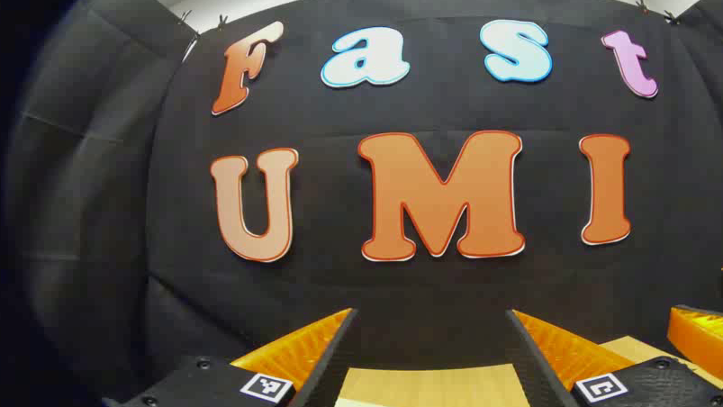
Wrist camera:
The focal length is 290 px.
1. Where along the depth axis is the point at (277, 249), counting from the camera? [cm]
approximately 51.0 cm
2. Let me know the depth of the point at (409, 120). [cm]
approximately 44.9 cm
3. Estimate depth: the point at (582, 27). [cm]
approximately 35.9 cm
4. distance camera the point at (605, 198)
[cm]
approximately 36.9 cm
5. Along the viewing direction, how far away is the point at (481, 218)? [cm]
approximately 42.2 cm
6. Where along the depth axis is the point at (495, 159), counting from the camera? [cm]
approximately 41.5 cm
7. Tell me how far into the scene the point at (608, 140) sits, measured from the camera. [cm]
approximately 36.2 cm
